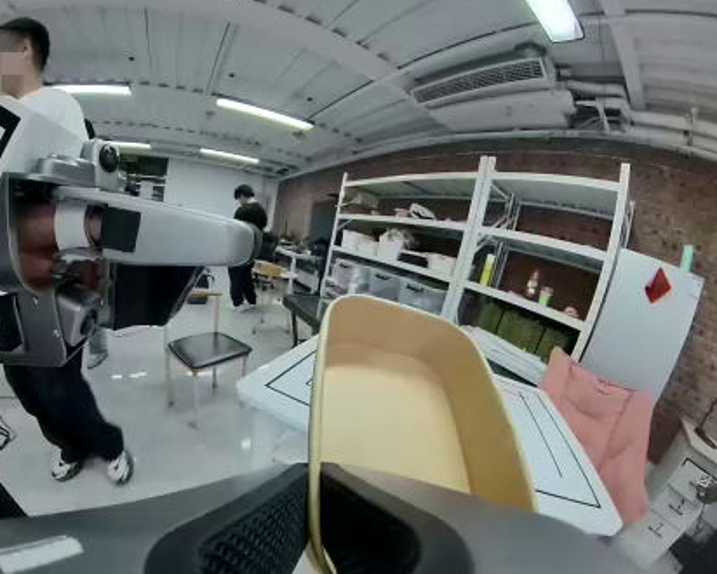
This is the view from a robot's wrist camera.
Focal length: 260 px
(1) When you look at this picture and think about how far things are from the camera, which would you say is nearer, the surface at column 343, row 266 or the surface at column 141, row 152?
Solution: the surface at column 343, row 266
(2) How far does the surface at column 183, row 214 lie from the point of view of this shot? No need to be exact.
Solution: 11 centimetres
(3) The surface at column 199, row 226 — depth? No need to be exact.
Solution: 11 centimetres
